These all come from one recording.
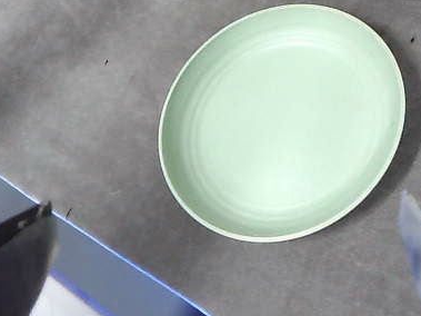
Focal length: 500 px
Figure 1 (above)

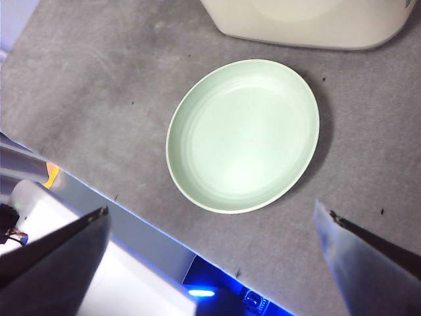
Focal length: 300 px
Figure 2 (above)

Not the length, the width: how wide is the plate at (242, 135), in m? about 0.199 meters
